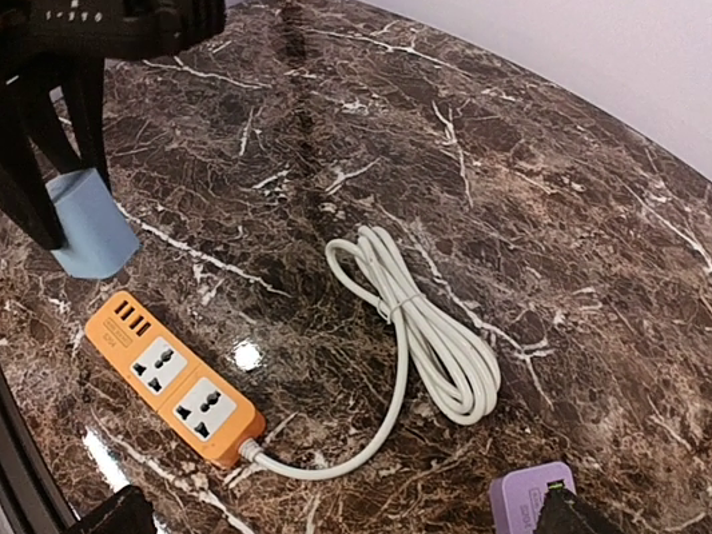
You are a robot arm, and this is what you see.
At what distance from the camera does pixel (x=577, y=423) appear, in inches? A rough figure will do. about 12 in
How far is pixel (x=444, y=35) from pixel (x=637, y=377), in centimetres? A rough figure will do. about 54 cm
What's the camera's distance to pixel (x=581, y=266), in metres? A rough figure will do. about 0.38 m
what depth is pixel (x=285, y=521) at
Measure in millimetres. about 264 mm
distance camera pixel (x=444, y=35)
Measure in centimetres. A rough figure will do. about 62 cm
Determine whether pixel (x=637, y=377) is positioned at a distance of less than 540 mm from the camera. yep
